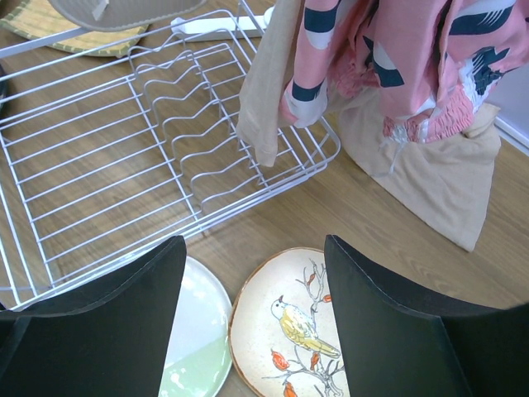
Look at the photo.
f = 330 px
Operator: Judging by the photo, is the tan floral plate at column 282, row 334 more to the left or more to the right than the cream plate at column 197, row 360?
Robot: Right
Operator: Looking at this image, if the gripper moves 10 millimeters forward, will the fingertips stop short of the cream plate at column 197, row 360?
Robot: Yep
